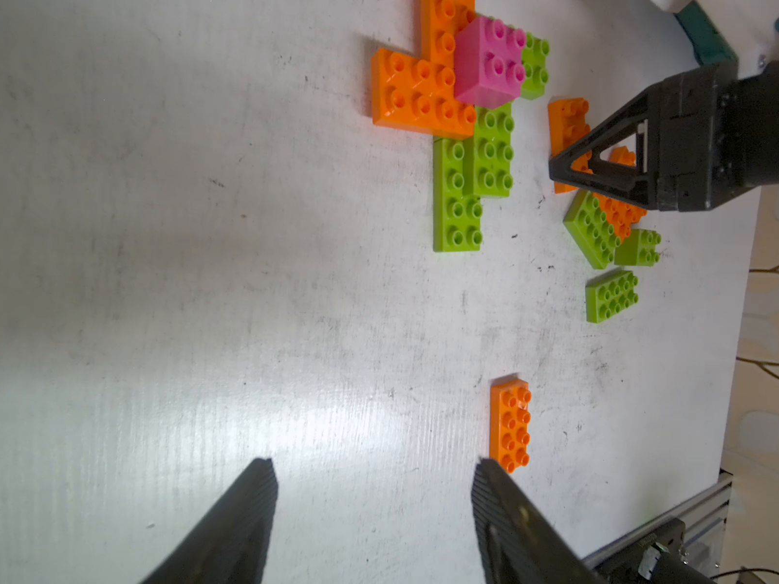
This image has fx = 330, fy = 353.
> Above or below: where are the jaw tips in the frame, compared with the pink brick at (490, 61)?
below
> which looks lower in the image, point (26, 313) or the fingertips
the fingertips
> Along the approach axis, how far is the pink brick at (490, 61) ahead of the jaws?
0.133 metres
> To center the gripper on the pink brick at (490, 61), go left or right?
right
